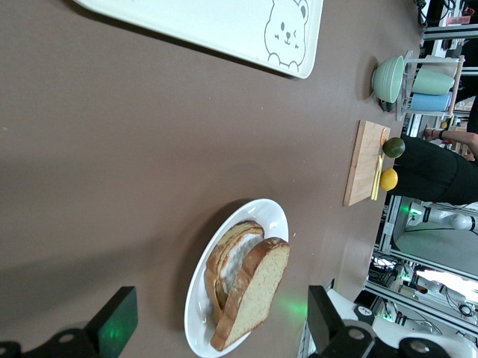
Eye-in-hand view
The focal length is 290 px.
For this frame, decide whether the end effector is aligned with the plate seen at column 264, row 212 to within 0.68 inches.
no
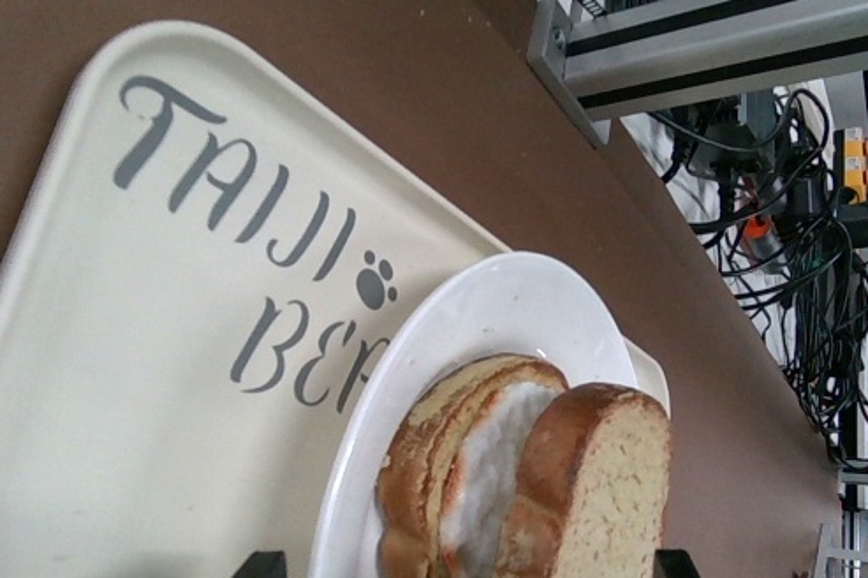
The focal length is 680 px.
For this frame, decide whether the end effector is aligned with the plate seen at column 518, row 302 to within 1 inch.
no
